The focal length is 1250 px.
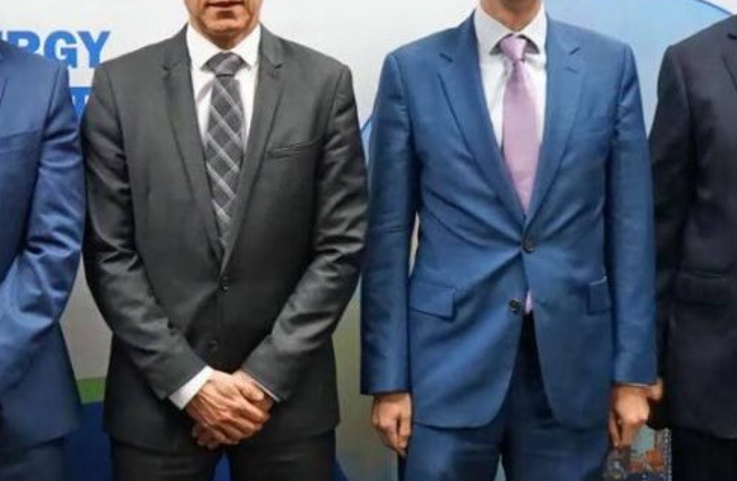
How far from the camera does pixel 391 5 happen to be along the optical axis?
9.81 ft

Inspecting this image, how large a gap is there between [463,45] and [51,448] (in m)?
1.15

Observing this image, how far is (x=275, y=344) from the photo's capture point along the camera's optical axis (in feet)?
7.90

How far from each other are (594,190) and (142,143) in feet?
2.94

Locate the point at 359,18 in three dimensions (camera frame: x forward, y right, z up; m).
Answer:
(2.97, -0.02, 0.53)

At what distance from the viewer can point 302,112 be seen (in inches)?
97.2

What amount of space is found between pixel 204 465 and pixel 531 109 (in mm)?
960

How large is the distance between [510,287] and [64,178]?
89 centimetres

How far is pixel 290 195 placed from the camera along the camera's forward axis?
245 cm

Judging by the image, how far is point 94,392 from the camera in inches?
115

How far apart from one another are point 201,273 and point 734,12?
1631 mm

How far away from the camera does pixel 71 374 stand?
2473mm

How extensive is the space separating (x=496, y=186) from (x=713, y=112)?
1.59 feet

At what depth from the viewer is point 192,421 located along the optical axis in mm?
2422

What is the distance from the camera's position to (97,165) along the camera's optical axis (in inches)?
95.8

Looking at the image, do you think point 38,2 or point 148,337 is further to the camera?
point 38,2

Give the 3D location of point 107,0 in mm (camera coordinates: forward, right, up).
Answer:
(2824, -595, 548)

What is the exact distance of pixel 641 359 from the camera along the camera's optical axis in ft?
8.32

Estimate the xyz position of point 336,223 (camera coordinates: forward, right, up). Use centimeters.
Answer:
(248, -6, 3)
